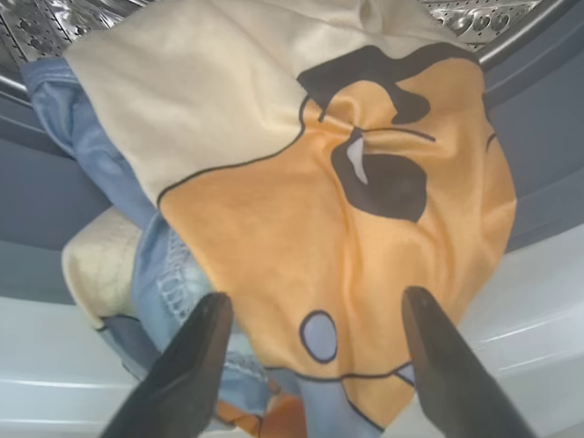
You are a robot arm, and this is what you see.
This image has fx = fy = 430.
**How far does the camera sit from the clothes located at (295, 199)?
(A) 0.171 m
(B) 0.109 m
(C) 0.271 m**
(B)

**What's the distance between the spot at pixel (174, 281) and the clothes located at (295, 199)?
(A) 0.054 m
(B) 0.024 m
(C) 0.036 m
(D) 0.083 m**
(C)

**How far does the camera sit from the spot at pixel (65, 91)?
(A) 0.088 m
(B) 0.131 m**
(B)

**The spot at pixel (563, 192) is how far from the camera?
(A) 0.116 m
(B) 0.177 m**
(A)

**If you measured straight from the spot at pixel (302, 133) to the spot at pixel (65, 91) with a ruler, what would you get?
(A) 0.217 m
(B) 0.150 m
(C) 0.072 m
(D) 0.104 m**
(C)

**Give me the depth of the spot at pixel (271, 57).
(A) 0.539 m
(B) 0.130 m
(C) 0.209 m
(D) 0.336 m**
(B)

